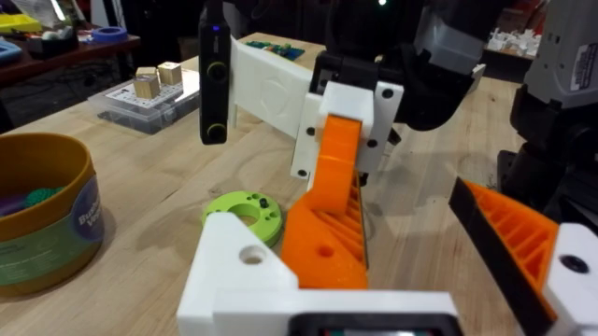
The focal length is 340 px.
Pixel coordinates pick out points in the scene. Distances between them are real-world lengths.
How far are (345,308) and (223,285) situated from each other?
0.088ft

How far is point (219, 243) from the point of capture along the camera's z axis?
87 millimetres

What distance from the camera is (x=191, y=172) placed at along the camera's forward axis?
18.00 inches

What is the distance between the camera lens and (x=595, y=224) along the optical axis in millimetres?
386

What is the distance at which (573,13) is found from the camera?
299mm

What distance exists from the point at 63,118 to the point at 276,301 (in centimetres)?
62.5

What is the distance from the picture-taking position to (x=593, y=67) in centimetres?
30.7

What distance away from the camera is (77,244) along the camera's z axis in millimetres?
302

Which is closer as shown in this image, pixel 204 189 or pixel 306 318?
pixel 306 318

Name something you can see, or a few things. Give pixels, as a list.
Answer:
- holder (221,207)

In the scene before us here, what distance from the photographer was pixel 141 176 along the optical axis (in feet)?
1.452

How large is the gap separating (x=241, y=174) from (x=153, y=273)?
173 millimetres

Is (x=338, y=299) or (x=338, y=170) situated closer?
(x=338, y=299)

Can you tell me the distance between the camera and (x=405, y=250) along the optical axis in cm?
37.0

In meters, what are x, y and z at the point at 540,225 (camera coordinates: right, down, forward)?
(0.076, 0.017, 0.106)

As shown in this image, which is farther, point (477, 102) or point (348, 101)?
point (477, 102)

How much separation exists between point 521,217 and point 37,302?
0.368 metres

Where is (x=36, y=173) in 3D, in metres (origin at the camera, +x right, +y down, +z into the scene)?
(-0.263, 0.002, 0.344)
